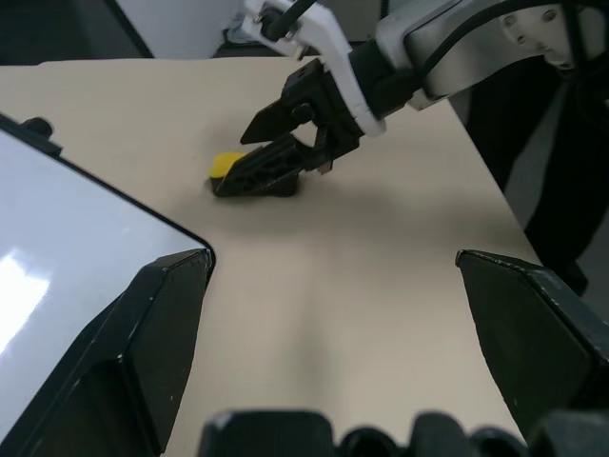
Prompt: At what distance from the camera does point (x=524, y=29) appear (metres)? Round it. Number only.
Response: 0.20

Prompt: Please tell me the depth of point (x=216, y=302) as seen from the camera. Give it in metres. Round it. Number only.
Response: 0.22

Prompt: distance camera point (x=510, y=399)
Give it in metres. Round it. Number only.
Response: 0.08

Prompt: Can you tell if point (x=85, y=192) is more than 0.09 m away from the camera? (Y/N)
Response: Y

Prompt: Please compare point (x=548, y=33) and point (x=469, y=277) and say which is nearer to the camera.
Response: point (x=469, y=277)

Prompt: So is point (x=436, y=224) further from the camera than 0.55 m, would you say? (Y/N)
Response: N

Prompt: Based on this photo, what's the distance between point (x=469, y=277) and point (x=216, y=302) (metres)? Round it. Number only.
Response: 0.15

